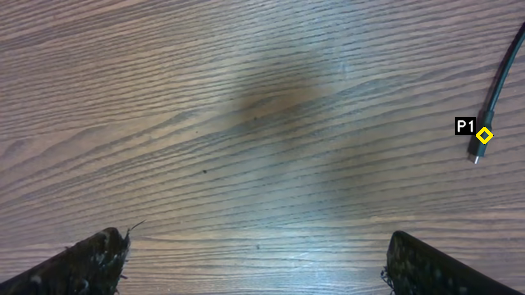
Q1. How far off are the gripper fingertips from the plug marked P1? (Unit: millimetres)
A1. 207mm

